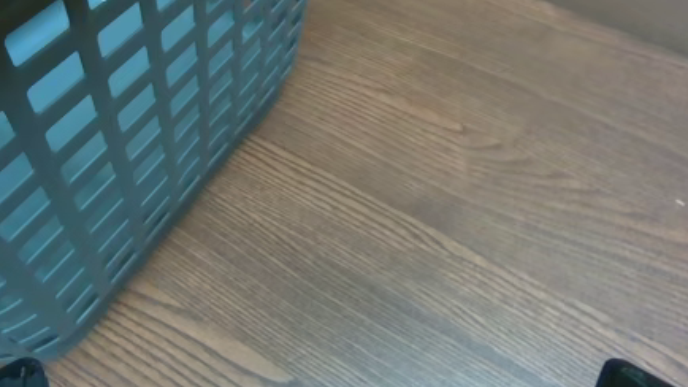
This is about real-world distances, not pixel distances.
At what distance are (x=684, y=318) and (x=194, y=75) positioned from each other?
400 millimetres

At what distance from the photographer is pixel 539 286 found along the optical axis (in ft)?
1.334

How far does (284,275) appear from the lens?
1.262ft

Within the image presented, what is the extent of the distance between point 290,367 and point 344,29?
368 millimetres

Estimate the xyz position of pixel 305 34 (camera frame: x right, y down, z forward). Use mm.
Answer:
(-42, -169, 549)

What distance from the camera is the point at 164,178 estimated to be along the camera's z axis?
0.314 meters

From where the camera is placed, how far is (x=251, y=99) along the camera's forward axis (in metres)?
0.390

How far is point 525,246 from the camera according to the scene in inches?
16.81

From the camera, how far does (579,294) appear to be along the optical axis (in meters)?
0.406

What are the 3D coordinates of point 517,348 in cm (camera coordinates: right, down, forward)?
(12.4, 11.1, 37.4)

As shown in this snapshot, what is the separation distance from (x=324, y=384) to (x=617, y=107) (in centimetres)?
41.3

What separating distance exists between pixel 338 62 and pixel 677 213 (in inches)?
13.44

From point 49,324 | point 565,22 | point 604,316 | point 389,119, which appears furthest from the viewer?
point 565,22

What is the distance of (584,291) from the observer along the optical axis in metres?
0.409

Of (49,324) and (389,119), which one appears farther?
(389,119)

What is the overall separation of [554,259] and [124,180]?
1.086 feet

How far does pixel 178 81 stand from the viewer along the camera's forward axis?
0.882 ft

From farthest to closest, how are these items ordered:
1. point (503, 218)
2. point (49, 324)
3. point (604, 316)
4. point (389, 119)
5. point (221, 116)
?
point (389, 119), point (503, 218), point (604, 316), point (221, 116), point (49, 324)

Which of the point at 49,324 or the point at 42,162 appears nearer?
the point at 42,162

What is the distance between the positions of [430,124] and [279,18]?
7.49 inches

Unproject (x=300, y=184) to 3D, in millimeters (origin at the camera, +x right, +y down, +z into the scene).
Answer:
(-38, -7, 435)

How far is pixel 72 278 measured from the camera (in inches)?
10.59

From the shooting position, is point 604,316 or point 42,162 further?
point 604,316
